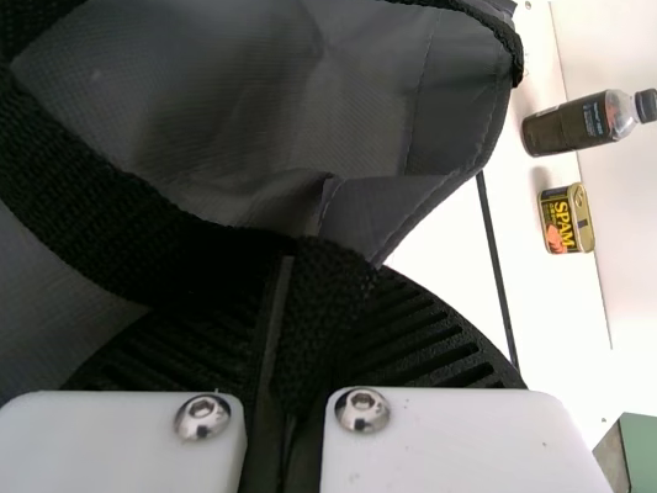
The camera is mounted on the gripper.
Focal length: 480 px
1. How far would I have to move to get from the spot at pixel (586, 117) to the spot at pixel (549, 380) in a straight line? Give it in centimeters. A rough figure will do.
Approximately 35 centimetres.
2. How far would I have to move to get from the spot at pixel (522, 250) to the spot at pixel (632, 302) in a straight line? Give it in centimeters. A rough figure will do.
Approximately 28 centimetres.
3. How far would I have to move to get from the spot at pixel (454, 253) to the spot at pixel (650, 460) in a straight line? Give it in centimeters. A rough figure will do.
Approximately 253 centimetres.
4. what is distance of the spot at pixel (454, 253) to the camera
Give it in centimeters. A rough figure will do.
Approximately 54 centimetres.
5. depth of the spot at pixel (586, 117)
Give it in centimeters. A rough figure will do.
Approximately 58 centimetres.
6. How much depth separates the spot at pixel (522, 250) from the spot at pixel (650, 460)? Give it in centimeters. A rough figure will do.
Approximately 171 centimetres.
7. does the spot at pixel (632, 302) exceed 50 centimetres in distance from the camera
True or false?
True.
